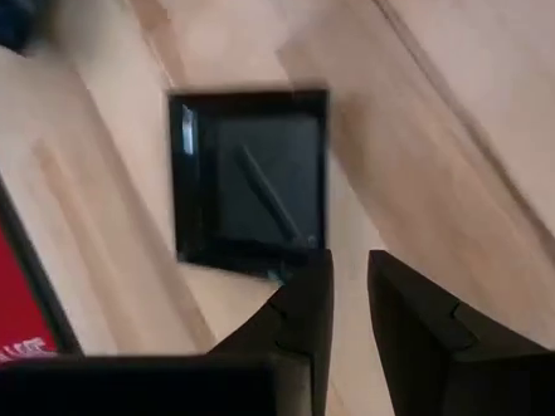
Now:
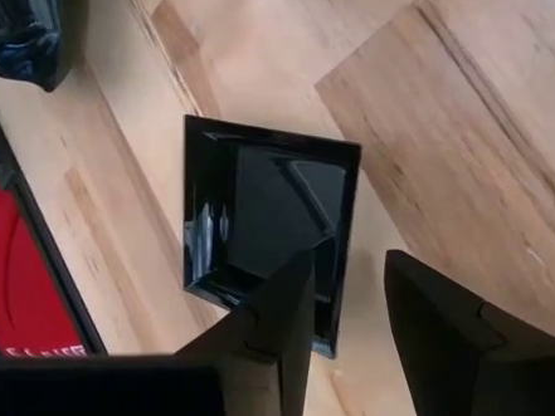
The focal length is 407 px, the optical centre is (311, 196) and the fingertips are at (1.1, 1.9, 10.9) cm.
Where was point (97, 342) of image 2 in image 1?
[66, 329]
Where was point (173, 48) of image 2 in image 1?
[145, 18]
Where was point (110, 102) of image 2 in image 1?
[79, 70]
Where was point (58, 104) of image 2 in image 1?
[26, 74]
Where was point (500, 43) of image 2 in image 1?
[427, 10]
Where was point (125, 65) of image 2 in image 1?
[94, 36]
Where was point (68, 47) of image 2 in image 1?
[41, 11]
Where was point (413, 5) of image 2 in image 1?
out of view
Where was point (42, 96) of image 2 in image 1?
[8, 63]
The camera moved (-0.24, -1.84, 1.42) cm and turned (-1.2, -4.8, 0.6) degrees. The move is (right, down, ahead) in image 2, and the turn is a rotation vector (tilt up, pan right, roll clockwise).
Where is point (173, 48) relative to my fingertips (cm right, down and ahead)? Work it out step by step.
Same point in image 1: (145, 18)
Lens distortion: small
Corrected for the turn = (145, 18) rotated by (1.2, 4.8, -0.6) degrees = (180, 15)
Disparity in y = 15 - 48 = -33 px
Pixels from centre = 15 - 196 = -181 px
Depth = (focal length · move down - pixels from centre · move ahead) / disparity = (407 · (-1.84) - (-181) · 1.42) / (-33) = (-748.88 - (-257.02)) / (-33) = -491.86 / (-33) = 14.9 cm
Right of the camera = (x - centre x) · depth / focal length = (173 - 311) · 14.9 / 407 = -5.1 cm
Down from the camera = (y - centre y) · depth / focal length = (48 - 196) · 14.9 / 407 = -5.4 cm
Offset = (right, down, depth) - fingertips = (-5.1, -5.4, 14.9) - (1.1, 1.9, 10.9) = (-6.2, -7.3, 4.0) cm
Would closing now pinch that exact spot? no
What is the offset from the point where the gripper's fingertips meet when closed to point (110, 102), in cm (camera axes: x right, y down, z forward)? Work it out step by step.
Same point in image 1: (79, 70)
Lens distortion: small
Corrected for the turn = (79, 70) rotated by (1.2, 4.8, -0.6) degrees = (120, 68)
Disparity in y = 68 - 102 = -34 px
Pixels from centre = 68 - 196 = -128 px
Depth = (focal length · move down - pixels from centre · move ahead) / disparity = (407 · (-1.84) - (-128) · 1.42) / (-34) = (-748.88 - (-181.76)) / (-34) = -567.12 / (-34) = 16.7 cm
Right of the camera = (x - centre x) · depth / focal length = (110 - 311) · 16.7 / 407 = -8.2 cm
Down from the camera = (y - centre y) · depth / focal length = (102 - 196) · 16.7 / 407 = -3.9 cm
Offset = (right, down, depth) - fingertips = (-8.2, -3.9, 16.7) - (1.1, 1.9, 10.9) = (-9.3, -5.8, 5.8) cm
Would closing now pinch that exact spot? no
